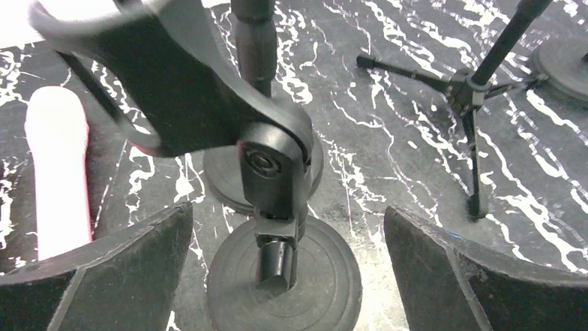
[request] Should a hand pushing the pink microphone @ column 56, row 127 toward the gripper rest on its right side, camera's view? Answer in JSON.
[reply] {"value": "no"}
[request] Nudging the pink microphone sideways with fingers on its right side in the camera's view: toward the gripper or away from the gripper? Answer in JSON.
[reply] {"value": "away from the gripper"}
